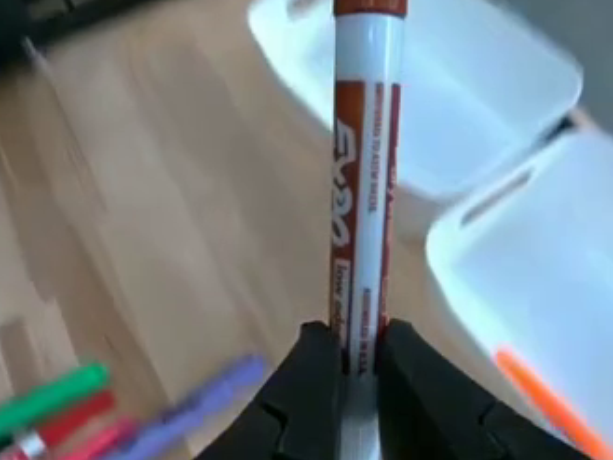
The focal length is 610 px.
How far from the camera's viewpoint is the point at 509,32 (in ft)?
1.343

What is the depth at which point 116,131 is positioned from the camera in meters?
0.474

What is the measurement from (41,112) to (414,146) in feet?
0.975

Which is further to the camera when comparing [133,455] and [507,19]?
[507,19]

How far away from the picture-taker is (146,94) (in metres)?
0.490

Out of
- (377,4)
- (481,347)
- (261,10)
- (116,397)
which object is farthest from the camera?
(261,10)

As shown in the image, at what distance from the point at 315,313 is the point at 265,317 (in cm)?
3.4

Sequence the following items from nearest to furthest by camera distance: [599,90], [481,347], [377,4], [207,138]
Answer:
1. [377,4]
2. [481,347]
3. [207,138]
4. [599,90]

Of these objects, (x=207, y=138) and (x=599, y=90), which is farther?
(x=599, y=90)

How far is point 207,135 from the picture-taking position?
0.468 meters

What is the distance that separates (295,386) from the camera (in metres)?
0.078

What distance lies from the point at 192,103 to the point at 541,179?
26.8cm

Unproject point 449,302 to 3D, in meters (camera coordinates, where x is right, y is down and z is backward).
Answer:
(0.081, 0.041, -0.341)

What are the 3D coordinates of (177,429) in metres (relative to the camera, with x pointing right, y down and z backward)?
(-0.077, 0.120, -0.359)

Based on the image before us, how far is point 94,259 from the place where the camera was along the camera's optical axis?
16.70 inches

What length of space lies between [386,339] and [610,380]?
0.334 meters

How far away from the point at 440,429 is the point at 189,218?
0.384m

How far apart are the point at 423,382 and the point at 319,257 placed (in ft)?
1.115

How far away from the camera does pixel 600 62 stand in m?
1.560

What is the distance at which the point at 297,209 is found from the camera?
0.437 metres

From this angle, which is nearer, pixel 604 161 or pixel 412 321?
pixel 604 161

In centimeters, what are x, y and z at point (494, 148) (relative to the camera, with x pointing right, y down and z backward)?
(13.8, -6.0, -44.7)

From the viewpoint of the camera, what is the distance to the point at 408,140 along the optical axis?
457mm
